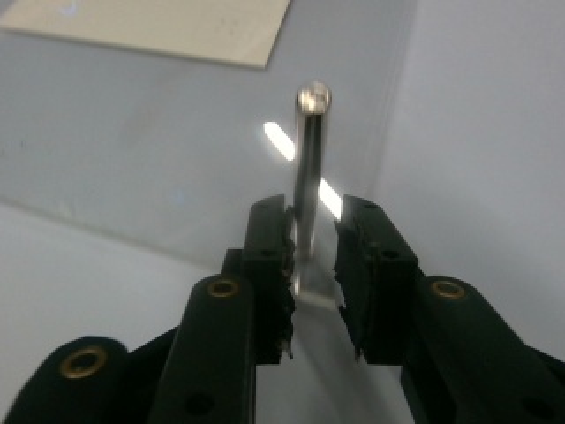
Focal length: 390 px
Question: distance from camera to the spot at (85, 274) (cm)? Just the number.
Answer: 14.4

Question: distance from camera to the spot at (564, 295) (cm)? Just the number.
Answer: 12.8

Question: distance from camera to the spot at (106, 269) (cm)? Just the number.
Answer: 14.4

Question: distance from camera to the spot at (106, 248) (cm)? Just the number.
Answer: 14.8

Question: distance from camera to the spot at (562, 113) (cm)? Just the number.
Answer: 16.3

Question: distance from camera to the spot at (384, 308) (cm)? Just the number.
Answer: 7.7

